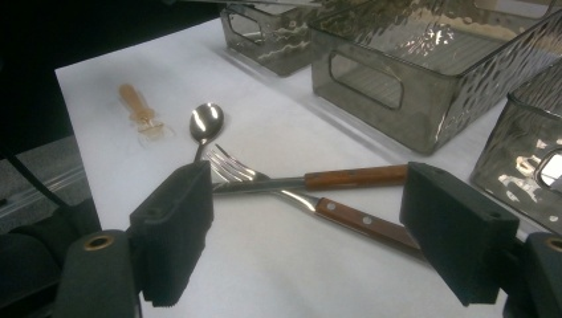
Comparing the point at (204, 51) with the point at (188, 224), the nearer to the camera is the point at (188, 224).
The distance between the lens and the point at (381, 196) is 22 centimeters.
distance from the point at (381, 196) to the point at (273, 21) is roughly 22 centimeters
Measured from the camera, the point at (273, 21) is 31 centimeters away.
Along the camera's viewing axis, the point at (501, 31) is 37 centimeters out.
The point at (415, 184) is at a depth of 9 centimeters.
From the point at (188, 224) to the point at (501, 31) it is 46 centimeters.
